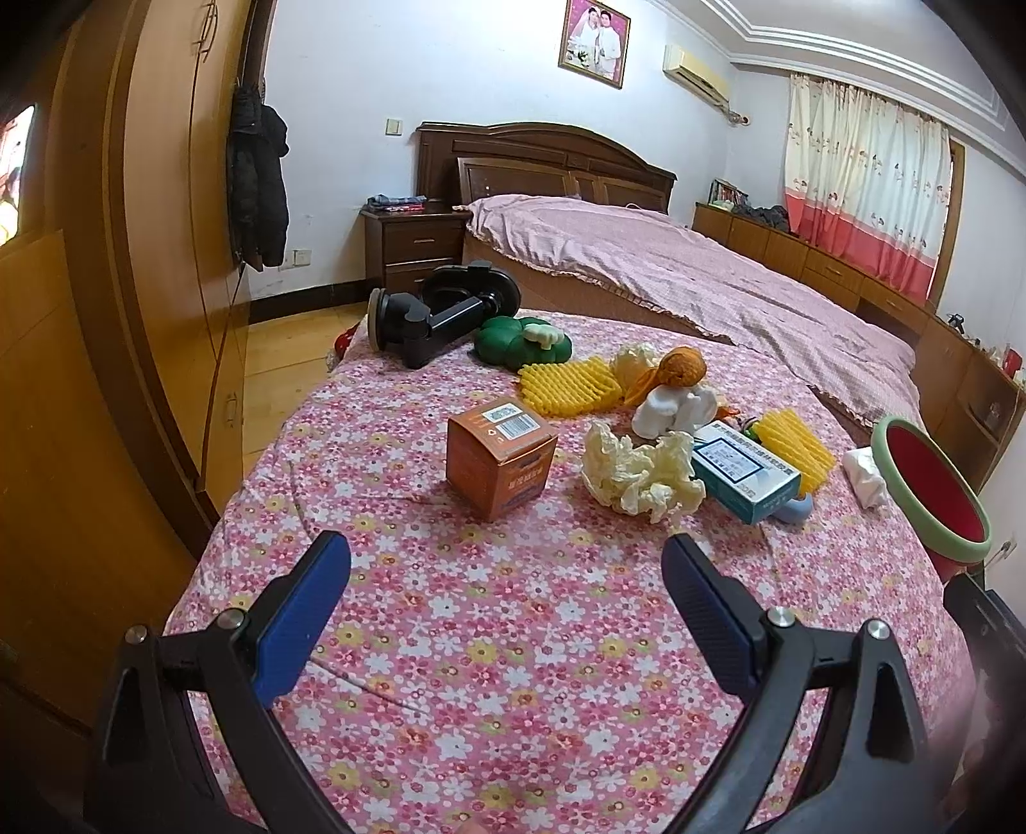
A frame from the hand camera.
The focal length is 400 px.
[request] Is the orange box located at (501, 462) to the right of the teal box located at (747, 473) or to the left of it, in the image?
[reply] left
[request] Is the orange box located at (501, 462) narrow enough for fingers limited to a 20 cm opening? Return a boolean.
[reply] true
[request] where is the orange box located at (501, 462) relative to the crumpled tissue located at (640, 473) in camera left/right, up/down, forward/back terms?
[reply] 7.9 cm left / 1.0 cm up / 2.6 cm back
